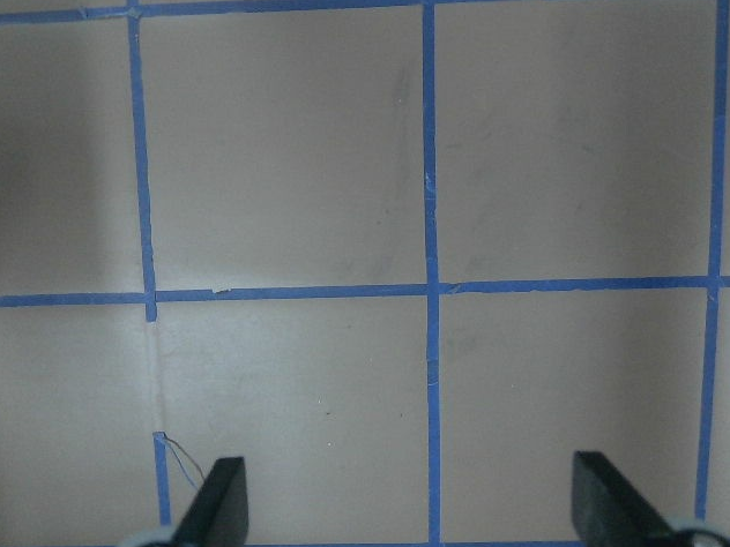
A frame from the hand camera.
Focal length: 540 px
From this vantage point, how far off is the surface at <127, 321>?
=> 0.47 meters.
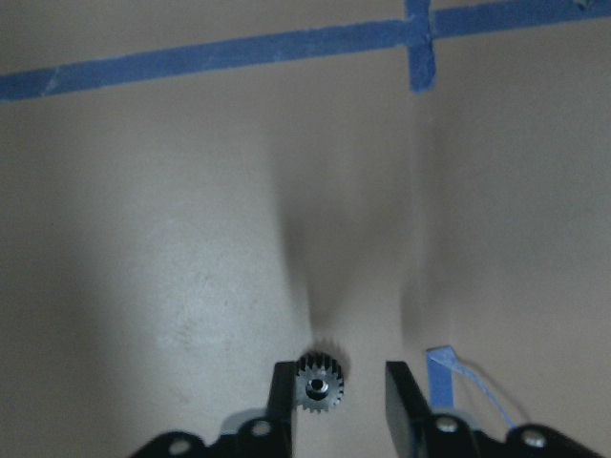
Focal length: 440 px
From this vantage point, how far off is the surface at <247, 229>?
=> 0.18 meters.
